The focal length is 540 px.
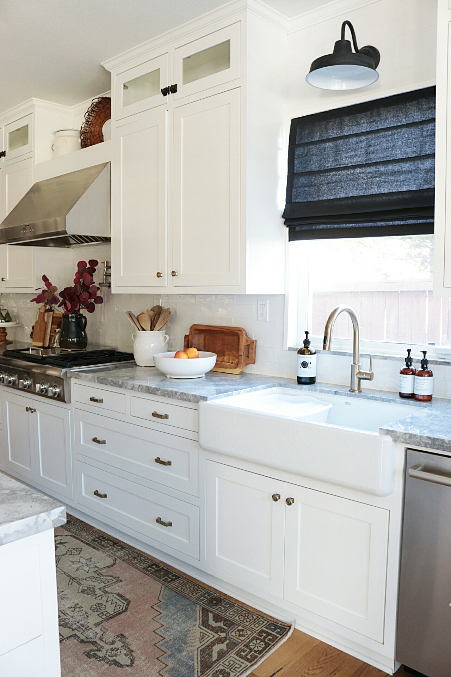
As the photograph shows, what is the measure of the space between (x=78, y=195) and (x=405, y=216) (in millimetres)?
2001

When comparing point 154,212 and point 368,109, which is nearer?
point 368,109

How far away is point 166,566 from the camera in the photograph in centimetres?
266

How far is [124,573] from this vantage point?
2.61 m

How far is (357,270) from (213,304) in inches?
36.8

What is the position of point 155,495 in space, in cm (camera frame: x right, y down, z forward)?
(-34, 78, 267)

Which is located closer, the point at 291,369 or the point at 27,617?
the point at 27,617

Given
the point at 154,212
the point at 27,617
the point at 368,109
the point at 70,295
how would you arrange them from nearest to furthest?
the point at 27,617, the point at 368,109, the point at 154,212, the point at 70,295

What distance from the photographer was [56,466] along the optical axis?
3363 millimetres

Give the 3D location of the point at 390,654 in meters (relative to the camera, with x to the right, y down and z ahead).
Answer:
(0.57, 1.09, 1.87)

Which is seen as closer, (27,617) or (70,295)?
(27,617)

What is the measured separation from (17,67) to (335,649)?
3.66 metres

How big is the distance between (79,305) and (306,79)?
7.15 feet

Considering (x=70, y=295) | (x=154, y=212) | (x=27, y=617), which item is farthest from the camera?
(x=70, y=295)

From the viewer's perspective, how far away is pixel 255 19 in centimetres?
262

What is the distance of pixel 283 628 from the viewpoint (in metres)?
2.16

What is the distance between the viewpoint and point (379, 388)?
8.45 feet

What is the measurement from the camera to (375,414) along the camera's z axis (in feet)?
7.91

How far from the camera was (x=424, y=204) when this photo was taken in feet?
7.75

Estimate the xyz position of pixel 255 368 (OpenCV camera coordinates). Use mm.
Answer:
(171, 171, 3074)

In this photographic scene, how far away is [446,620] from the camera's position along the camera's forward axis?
5.64ft

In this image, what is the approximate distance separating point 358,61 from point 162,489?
2.08 metres

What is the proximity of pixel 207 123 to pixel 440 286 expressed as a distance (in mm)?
1483
